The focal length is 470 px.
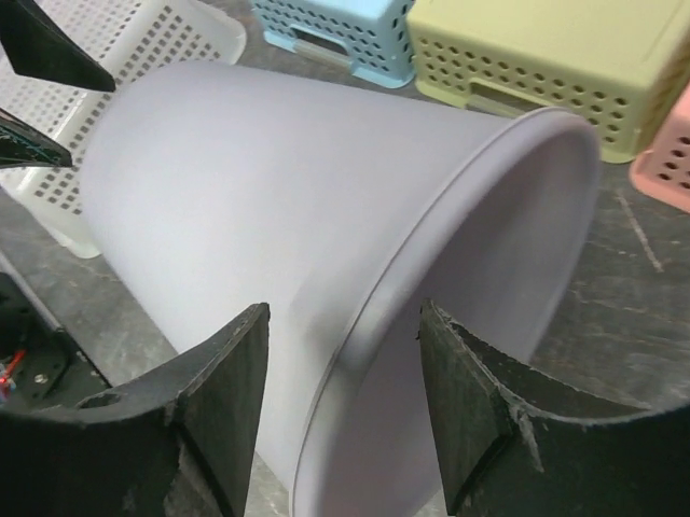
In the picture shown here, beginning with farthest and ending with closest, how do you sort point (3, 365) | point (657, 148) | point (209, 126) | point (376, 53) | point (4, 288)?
point (4, 288) > point (3, 365) > point (376, 53) > point (657, 148) > point (209, 126)

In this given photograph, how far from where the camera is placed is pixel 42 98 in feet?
1.636

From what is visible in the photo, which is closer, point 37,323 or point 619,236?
point 619,236

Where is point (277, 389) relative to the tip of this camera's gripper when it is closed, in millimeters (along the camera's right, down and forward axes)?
(-24, 29, 16)

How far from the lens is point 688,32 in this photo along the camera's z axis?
0.293 meters

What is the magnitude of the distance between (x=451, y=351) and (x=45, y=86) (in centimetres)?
56.6

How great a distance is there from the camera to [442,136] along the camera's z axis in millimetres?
172

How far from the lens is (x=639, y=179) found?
34.8 centimetres

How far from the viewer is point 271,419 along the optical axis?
0.550 ft

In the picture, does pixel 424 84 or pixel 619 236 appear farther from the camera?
pixel 424 84

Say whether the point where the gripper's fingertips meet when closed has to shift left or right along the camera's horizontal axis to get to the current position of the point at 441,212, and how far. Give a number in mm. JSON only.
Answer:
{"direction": "right", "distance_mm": 31}

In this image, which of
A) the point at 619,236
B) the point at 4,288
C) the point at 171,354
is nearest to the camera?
the point at 619,236

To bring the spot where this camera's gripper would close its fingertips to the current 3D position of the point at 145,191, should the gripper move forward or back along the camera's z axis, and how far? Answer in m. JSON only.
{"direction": "forward", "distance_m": 0.093}

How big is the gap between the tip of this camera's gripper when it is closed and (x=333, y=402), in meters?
0.029

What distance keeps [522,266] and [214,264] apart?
0.171m

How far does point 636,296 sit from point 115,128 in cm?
36.8

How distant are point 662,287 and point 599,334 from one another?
54mm

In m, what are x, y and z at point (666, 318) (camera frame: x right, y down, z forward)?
(0.225, 0.042, 0.321)

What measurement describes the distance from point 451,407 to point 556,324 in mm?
277

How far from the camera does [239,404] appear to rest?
0.352 ft

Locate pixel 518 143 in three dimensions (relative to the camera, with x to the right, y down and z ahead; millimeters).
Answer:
(60, -40, 161)

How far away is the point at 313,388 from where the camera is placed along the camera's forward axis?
0.153 meters

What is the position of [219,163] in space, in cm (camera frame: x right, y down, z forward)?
(-5.7, -4.4, 21.4)

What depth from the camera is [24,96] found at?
0.506 meters

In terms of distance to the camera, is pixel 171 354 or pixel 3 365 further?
pixel 3 365

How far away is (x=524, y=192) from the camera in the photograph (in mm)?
223

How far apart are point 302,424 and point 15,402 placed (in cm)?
53.1
